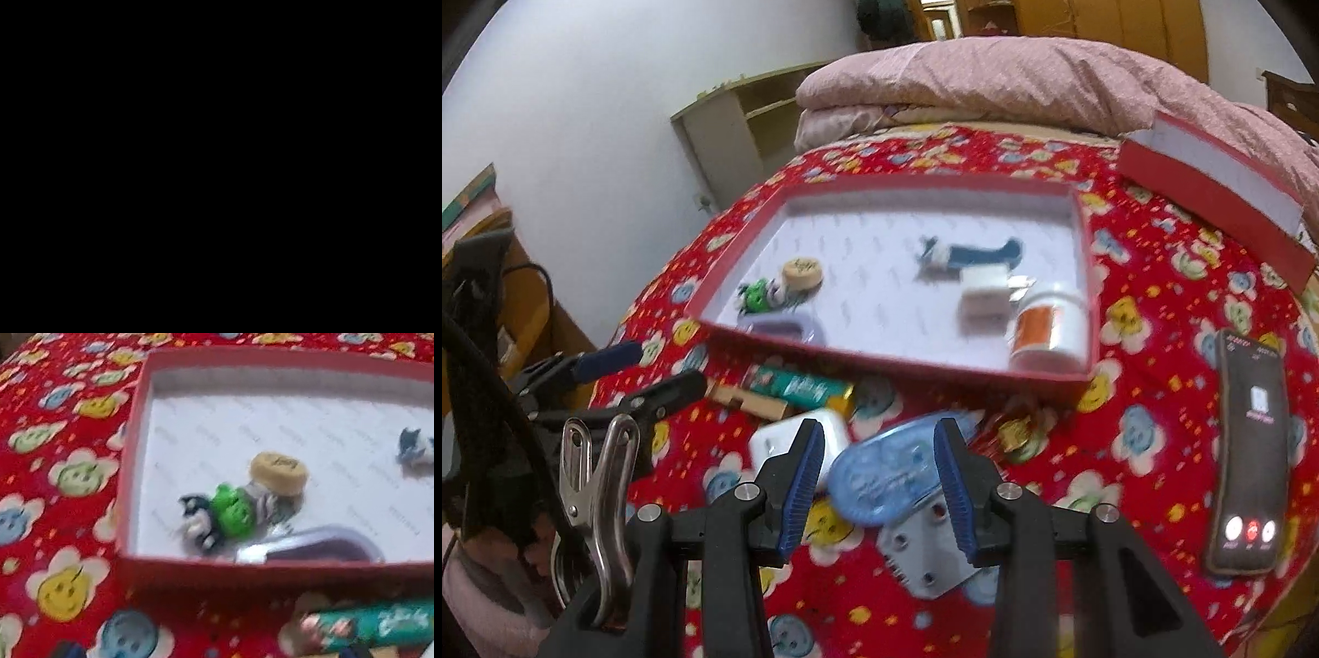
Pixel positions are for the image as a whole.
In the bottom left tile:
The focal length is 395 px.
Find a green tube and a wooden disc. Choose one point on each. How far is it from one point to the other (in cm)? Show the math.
Green tube: pixel (381, 621), depth ≈ 16.2 cm
Wooden disc: pixel (278, 472), depth ≈ 19.7 cm
Difference across the image ≈ 8.2 cm
Depth difference = 19.7 − 16.2 = 3.5 cm
Straight-line distance = √(difference across the image² + depth difference²) = √(8.2² + 3.5²) = 8.9 cm
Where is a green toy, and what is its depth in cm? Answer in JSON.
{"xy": [227, 506], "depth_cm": 18.7}
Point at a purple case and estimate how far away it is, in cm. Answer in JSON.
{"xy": [315, 547], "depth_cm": 17.9}
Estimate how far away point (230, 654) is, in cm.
16.6
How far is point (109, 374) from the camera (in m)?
0.33
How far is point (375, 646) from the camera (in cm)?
15.9
